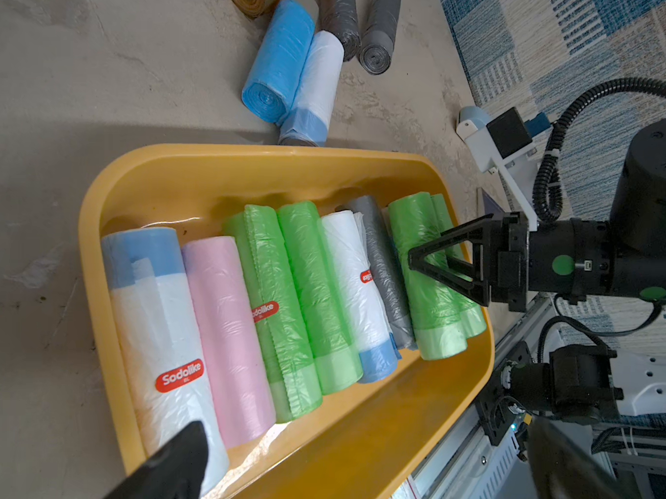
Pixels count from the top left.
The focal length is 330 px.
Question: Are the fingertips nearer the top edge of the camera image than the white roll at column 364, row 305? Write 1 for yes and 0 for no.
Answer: 0.

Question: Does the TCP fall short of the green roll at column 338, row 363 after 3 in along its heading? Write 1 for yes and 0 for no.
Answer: 1

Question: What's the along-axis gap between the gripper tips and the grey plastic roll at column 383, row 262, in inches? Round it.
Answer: Approximately 9 in.

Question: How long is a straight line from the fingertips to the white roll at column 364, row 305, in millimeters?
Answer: It's 200 mm.

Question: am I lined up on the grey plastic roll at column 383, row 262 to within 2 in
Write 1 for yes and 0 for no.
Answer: 0

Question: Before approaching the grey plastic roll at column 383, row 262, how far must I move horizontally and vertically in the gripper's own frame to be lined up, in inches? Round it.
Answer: You'd move 1 in right and 3 in down.

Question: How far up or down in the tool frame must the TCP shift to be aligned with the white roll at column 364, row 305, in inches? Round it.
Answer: The TCP, moving up or down in gripper coordinates to center on the white roll at column 364, row 305, needs to go 4 in down.

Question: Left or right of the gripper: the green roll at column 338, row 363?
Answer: Left, as far as I can tell.

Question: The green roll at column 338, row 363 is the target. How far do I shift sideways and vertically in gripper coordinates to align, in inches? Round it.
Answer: It's 1 in left and 4 in down in the gripper's frame.

